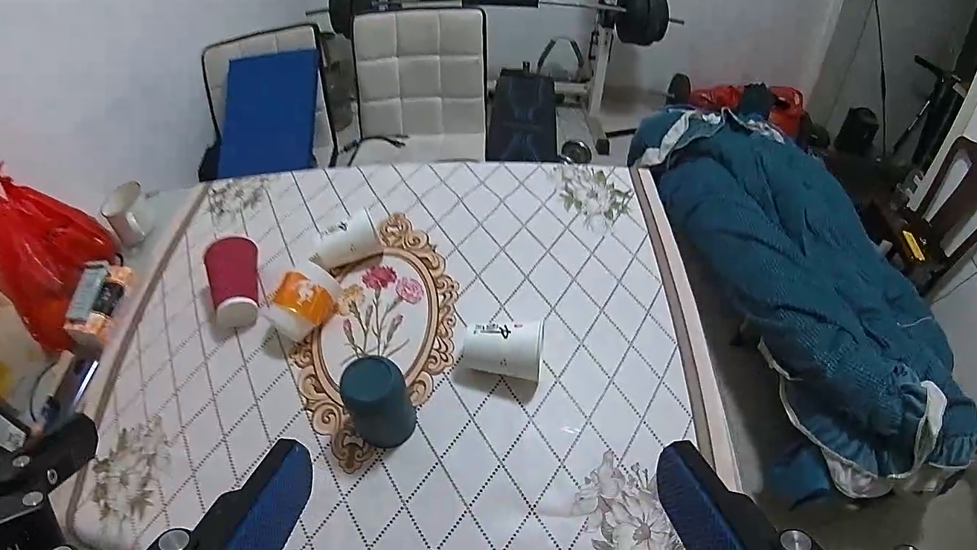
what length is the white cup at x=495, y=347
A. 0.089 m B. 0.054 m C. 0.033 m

A. 0.089 m

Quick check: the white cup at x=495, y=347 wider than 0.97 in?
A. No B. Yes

B. Yes

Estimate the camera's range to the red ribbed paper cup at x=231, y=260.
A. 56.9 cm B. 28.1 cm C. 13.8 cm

A. 56.9 cm

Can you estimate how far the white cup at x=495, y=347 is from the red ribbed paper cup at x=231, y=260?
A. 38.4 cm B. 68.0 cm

A. 38.4 cm

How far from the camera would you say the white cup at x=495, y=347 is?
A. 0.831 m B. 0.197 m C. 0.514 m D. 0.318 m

C. 0.514 m

